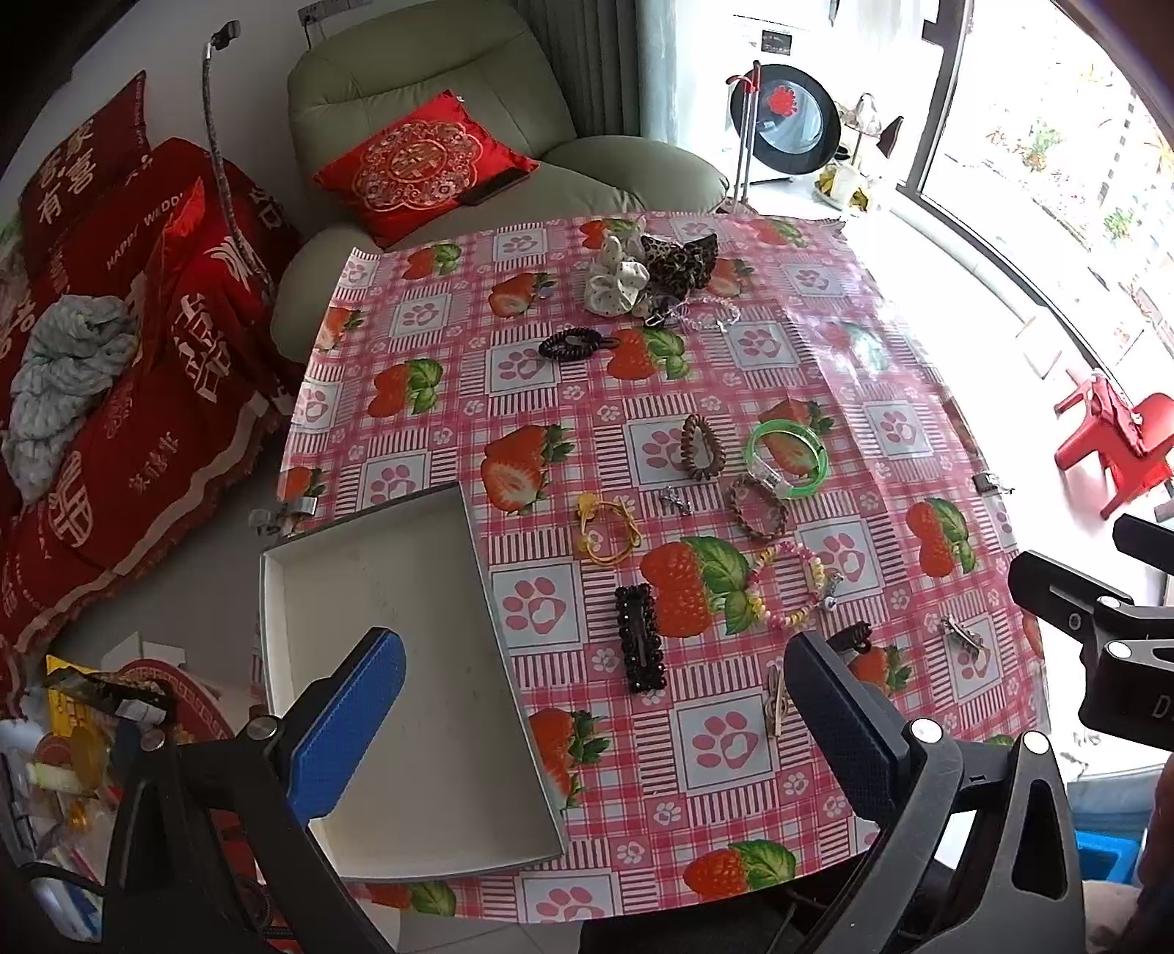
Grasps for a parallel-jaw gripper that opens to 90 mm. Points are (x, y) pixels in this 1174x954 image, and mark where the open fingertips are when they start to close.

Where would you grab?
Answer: [[660, 455], [737, 446]]

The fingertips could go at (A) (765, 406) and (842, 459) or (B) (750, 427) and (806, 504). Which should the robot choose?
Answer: B

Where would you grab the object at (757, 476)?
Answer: [[736, 445], [818, 502]]

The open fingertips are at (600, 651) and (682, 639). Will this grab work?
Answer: Yes

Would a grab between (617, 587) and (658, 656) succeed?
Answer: No

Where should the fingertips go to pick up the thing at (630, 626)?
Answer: [[607, 638], [671, 635]]

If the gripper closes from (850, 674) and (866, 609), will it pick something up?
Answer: Yes

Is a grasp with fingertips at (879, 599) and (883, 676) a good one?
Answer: No

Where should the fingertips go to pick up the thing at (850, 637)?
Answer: [[850, 663], [856, 613]]

